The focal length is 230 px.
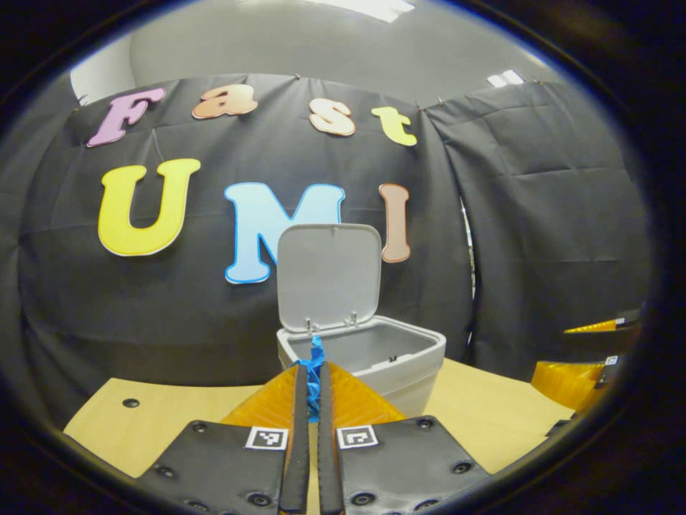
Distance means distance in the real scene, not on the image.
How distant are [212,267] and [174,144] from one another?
489mm

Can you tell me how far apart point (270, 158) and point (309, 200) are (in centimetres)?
20.8

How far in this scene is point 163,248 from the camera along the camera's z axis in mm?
501

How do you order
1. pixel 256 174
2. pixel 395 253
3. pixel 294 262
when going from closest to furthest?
pixel 294 262 → pixel 256 174 → pixel 395 253

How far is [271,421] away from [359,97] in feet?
4.05

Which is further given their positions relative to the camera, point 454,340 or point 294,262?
point 454,340

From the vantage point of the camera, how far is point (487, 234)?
903 millimetres

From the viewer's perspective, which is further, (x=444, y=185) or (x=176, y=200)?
(x=444, y=185)

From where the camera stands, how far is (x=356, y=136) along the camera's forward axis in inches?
32.06

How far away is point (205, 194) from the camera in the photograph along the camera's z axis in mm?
560

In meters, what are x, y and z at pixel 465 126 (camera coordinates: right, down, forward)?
(0.704, -0.802, 0.926)

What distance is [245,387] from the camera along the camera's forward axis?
1.834ft

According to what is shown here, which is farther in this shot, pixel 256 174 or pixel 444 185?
pixel 444 185

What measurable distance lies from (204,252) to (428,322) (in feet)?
3.03

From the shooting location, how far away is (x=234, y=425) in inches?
2.17

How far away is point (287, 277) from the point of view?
1.335 feet

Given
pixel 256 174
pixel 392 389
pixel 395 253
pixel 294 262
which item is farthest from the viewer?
pixel 395 253

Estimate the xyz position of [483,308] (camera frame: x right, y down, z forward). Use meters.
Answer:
(0.663, 0.256, 0.896)

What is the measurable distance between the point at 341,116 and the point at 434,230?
68.7 cm

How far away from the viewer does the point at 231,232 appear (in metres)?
0.60

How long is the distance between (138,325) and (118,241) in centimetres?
29.7

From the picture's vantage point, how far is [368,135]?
84.3 centimetres

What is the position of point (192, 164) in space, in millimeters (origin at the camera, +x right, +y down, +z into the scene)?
(-449, -338, 538)
